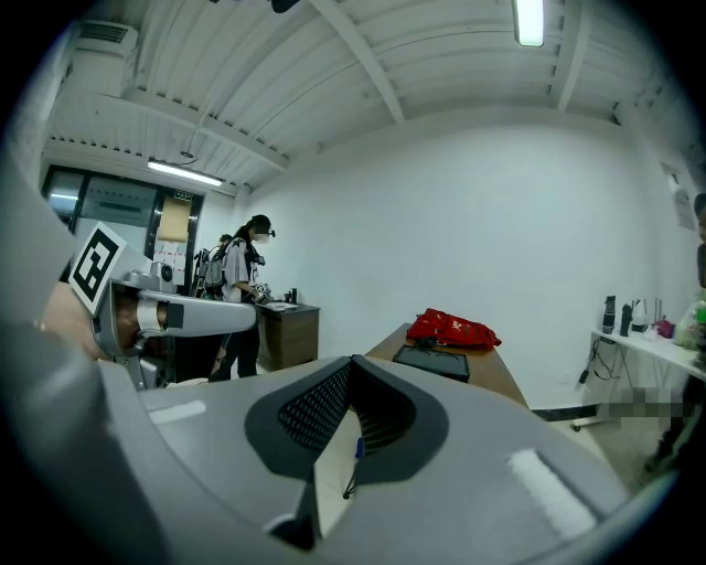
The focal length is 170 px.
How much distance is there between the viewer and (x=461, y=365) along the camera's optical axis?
43.6cm

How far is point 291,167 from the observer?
220.2 cm

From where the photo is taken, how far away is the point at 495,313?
928 mm

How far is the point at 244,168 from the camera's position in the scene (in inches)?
92.71

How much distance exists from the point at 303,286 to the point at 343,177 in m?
1.30

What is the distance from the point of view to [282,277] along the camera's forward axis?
2113mm

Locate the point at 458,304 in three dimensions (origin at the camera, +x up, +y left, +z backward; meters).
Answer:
(-0.173, -0.745, -1.070)

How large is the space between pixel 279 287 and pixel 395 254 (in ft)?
5.29

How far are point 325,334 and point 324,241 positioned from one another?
0.99 m

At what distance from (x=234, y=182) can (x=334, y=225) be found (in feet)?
9.87

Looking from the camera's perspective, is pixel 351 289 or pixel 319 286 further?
pixel 319 286

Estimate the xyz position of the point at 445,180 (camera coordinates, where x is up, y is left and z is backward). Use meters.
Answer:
(0.791, -0.726, -1.115)

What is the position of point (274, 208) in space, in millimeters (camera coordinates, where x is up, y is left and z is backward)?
(1124, 1248, -2345)

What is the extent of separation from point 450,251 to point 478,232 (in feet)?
0.80

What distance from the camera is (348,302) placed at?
1.56 m

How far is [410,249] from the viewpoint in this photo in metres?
1.26

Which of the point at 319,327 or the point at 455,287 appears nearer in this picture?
the point at 455,287

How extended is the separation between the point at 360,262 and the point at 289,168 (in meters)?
2.05

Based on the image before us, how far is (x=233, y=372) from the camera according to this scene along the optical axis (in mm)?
1441

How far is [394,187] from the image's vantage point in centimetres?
133.9

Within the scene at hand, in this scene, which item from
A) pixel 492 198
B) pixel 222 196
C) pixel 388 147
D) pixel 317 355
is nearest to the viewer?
pixel 492 198

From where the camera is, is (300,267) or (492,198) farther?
(300,267)

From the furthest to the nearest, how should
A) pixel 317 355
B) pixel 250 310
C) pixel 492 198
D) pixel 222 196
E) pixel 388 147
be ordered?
pixel 222 196 → pixel 317 355 → pixel 388 147 → pixel 492 198 → pixel 250 310
